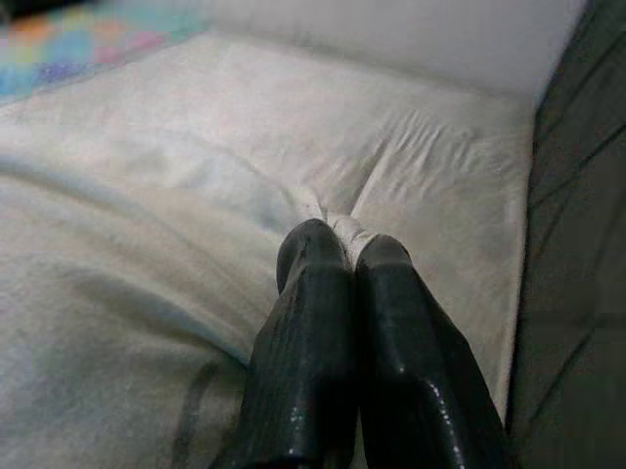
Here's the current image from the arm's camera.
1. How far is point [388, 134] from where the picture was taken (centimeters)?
97.4 cm.
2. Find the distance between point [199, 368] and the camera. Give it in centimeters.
7.5 cm.
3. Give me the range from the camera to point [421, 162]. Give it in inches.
35.1 in.
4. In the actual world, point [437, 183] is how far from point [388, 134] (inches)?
8.0 in.
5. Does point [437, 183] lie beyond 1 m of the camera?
No.
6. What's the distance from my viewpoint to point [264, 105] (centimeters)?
104.6 cm.
